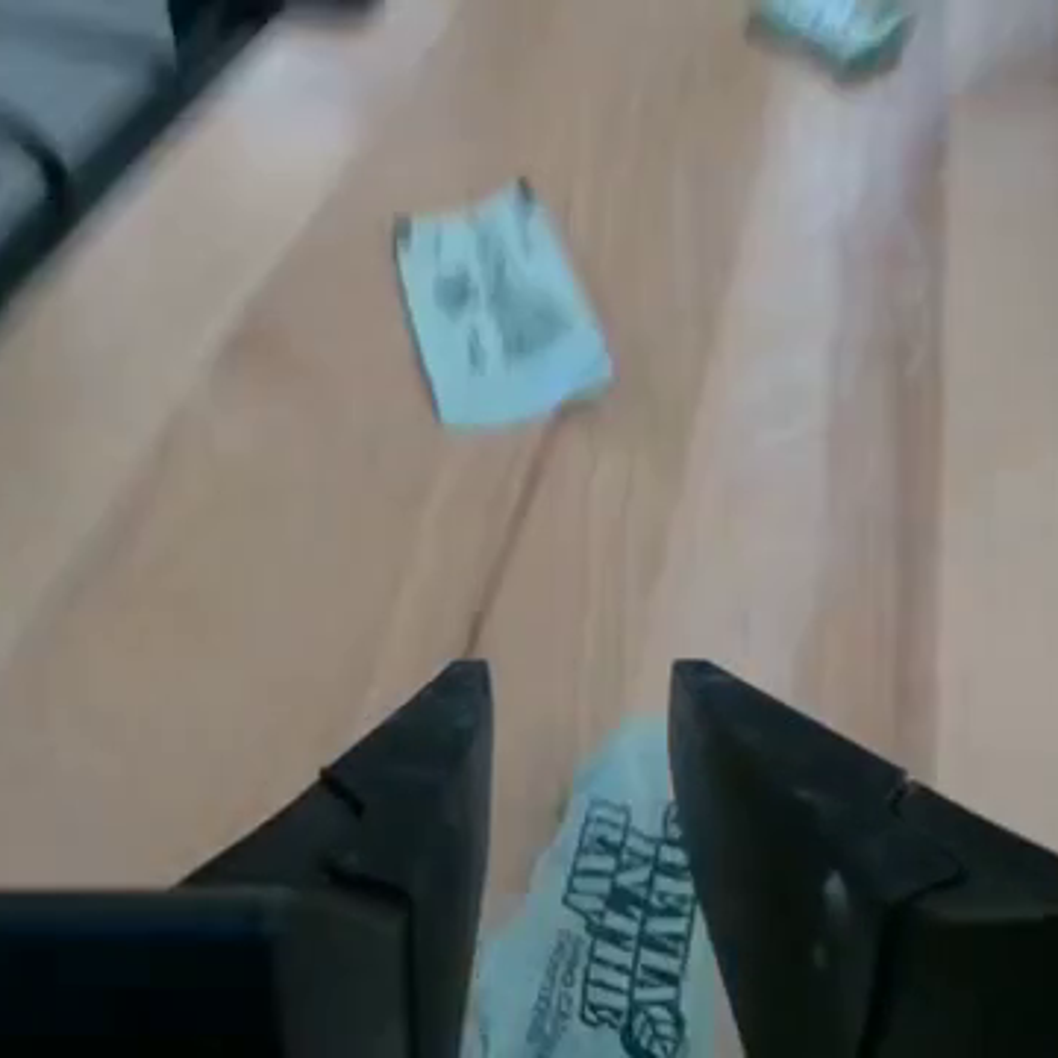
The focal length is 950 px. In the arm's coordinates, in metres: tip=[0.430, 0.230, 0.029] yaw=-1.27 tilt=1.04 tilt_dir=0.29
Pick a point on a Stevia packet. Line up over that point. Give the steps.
Stevia packet: pixel (589, 912)
Where the gripper would land: (557, 803)
Error right in the picture ≈ 0.003 m
Error up in the picture ≈ -0.014 m
Picture right, in the arm's axes = (cos(yaw), sin(yaw)) = (cos(-1.27), sin(-1.27)) = (0.296, -0.955)
Picture up, in the arm's axes = (-sin(yaw), cos(yaw)) = (0.955, 0.296)
Move = error right * picture right + error up * picture up = 0.003 * (0.296, -0.955) + (-0.014) * (0.955, 0.296) = (-0.012, -0.007) m
Goal = tip + move = (0.430, 0.230) + (-0.012, -0.007) = (0.418, 0.223) m
Length of the move = sqrt((-0.012)^2 + (-0.007)^2) = 0.014 m
Lined up before moving (within 0.02 m)? 0.014 < 0.02, so yes
